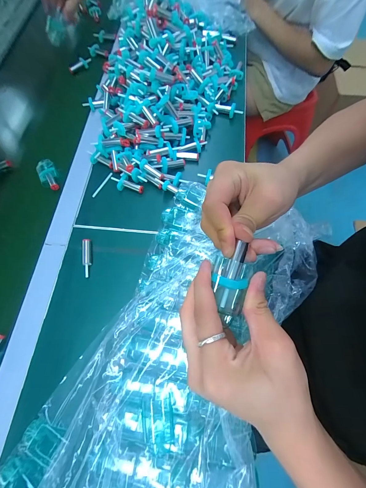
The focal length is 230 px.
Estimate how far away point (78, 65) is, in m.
0.572
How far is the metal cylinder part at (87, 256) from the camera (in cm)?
37.5
